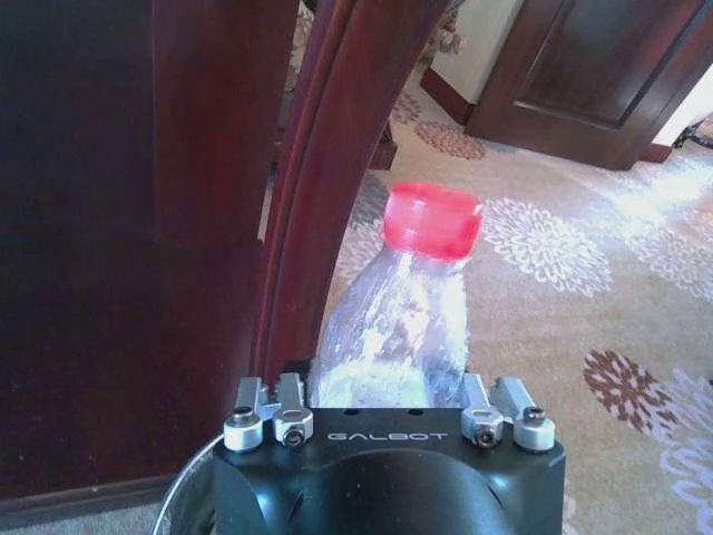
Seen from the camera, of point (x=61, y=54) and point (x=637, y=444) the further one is point (x=637, y=444).
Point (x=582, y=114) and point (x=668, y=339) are 1.074 meters apart.
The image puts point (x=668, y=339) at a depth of 1.114 meters.
